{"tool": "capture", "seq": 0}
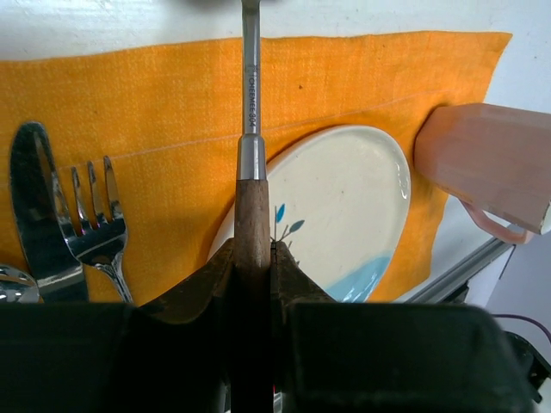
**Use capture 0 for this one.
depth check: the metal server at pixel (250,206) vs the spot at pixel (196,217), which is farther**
the spot at pixel (196,217)

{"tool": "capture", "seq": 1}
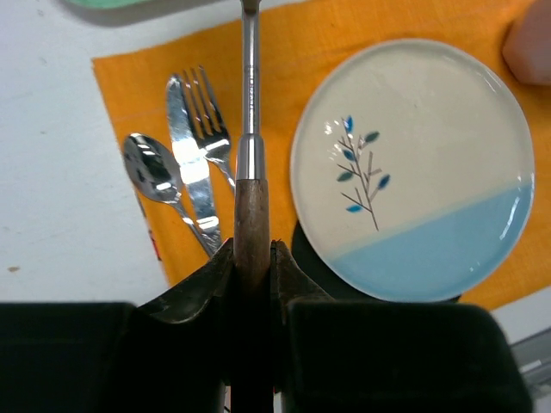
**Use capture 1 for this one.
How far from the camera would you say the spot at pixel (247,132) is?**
11 cm

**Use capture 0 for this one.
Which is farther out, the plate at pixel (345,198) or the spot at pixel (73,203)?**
the plate at pixel (345,198)

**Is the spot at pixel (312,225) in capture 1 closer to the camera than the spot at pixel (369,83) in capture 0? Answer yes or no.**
no

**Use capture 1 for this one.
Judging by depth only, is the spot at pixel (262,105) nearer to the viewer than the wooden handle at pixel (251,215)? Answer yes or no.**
no

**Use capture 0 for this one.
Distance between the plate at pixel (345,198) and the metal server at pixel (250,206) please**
16 cm

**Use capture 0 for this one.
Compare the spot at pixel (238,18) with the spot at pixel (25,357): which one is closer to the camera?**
the spot at pixel (25,357)

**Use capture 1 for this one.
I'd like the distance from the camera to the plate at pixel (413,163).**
27 cm

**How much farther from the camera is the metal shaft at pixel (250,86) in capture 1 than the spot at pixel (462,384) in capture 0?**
9 cm

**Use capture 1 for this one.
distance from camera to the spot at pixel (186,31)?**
25 cm

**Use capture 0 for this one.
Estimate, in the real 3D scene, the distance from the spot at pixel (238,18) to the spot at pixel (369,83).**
10 cm

